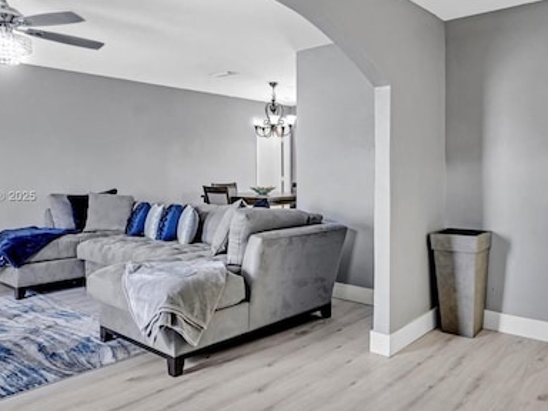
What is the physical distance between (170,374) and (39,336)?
1393 millimetres

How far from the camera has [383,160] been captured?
323 centimetres

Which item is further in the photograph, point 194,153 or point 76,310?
point 194,153

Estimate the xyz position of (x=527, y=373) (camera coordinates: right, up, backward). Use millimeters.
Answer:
(1545, -1021, -2852)

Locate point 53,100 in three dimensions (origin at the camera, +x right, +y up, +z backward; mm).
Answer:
(-2705, 1301, -6165)

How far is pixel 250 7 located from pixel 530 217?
8.63ft

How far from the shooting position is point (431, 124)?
367 centimetres

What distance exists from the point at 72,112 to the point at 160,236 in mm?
2262

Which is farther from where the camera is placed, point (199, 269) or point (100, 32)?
point (100, 32)

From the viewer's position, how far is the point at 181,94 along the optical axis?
7579 mm

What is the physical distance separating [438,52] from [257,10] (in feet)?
4.83

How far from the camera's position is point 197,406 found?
2622 millimetres

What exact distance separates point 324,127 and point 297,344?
228 centimetres

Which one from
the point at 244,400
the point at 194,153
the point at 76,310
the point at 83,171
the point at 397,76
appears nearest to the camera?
the point at 244,400

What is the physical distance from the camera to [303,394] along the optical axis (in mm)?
2706

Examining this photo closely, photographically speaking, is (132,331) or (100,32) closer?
(132,331)

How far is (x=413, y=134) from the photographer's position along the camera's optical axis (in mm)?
3447

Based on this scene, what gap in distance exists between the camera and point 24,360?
10.9 ft

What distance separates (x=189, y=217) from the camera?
517cm

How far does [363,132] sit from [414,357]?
7.19 feet

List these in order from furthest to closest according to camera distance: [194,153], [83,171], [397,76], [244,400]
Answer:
[194,153] → [83,171] → [397,76] → [244,400]

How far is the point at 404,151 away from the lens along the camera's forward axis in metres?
3.35

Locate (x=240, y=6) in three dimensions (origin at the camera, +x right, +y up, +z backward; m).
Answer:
(-0.25, 1.53, -3.71)
